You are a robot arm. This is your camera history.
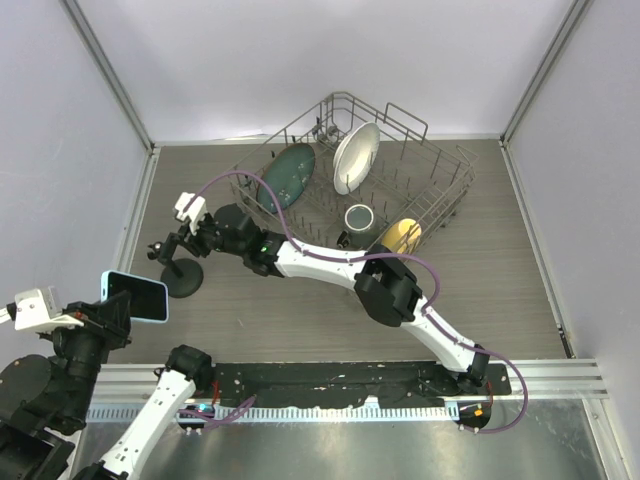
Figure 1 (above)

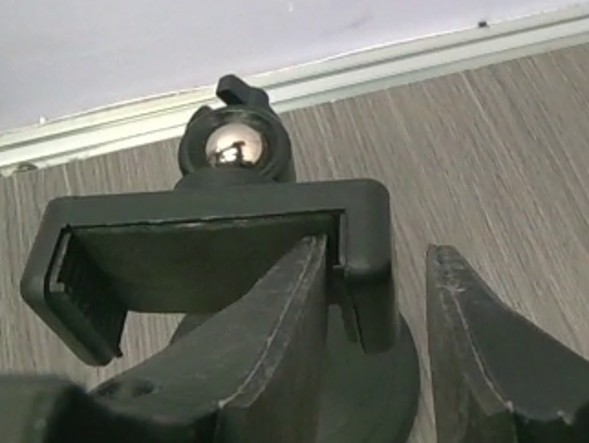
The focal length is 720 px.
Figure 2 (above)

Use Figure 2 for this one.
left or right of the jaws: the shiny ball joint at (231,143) Left
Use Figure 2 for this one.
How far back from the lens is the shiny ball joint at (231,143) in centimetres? 17.1 centimetres
